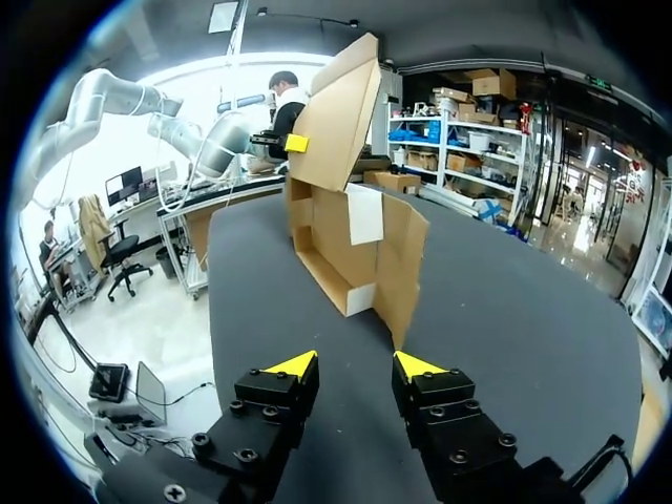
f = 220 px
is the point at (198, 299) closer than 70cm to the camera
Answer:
No.
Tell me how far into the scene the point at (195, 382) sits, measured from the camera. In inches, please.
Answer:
The camera is 30.6in from the point at (195, 382).
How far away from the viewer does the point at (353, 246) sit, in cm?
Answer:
Close to 27.4cm.
